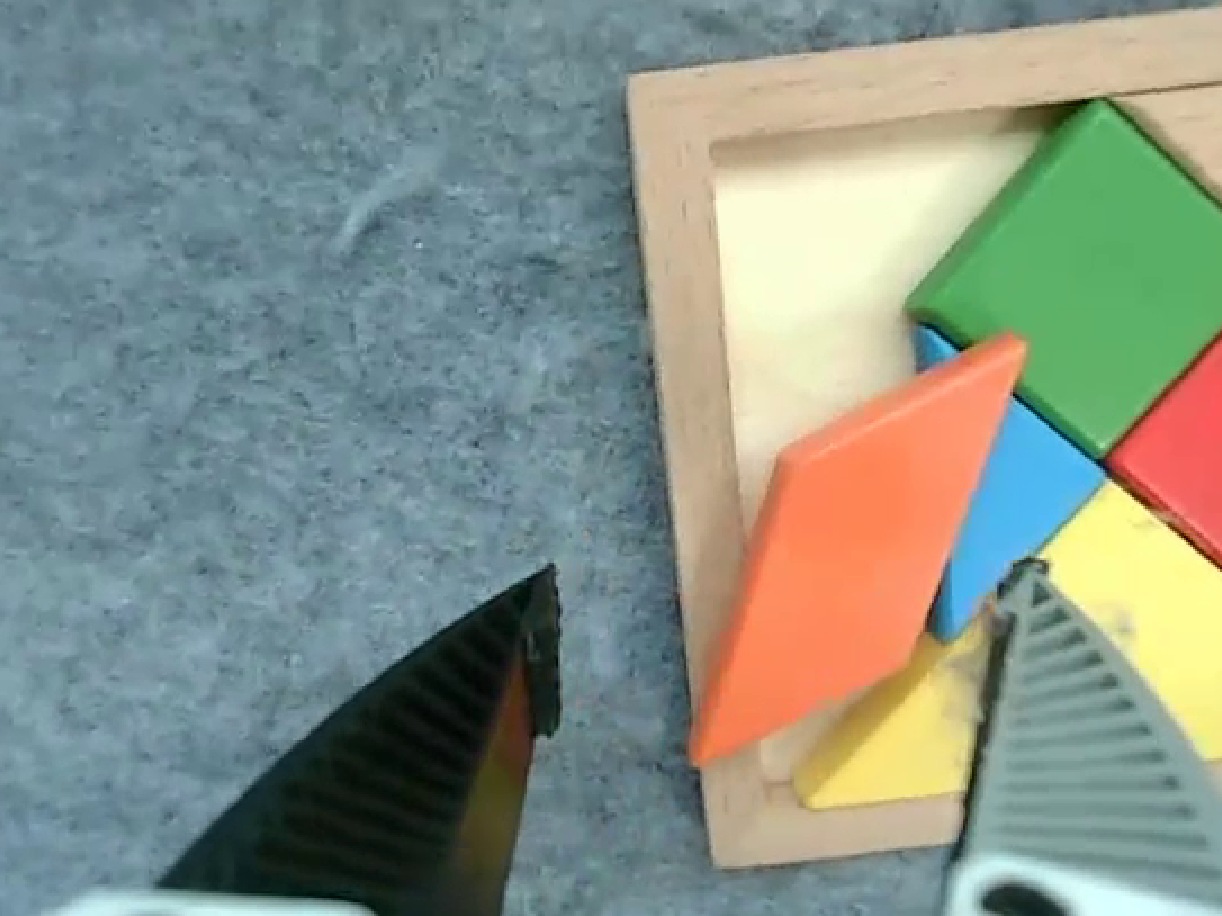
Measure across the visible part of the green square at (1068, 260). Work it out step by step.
Physical size ≈ 3.5 cm
Edges: (1000, 195), (1184, 370)
Size in the image = sqrt((1184 - 1000)^2 + (370 - 195)^2) = 254 px
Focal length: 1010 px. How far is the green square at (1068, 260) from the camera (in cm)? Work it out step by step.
Depth = focal length * physical size / size in the image = 1010 * 3.5 / 254 = 13.9 cm
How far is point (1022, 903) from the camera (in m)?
0.075
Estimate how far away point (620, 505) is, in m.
0.154
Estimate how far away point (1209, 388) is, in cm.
14.1
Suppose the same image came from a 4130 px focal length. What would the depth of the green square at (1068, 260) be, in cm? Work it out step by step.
Depth = focal length * physical size / size in the image = 4130 * 3.5 / 254 = 56.9 cm
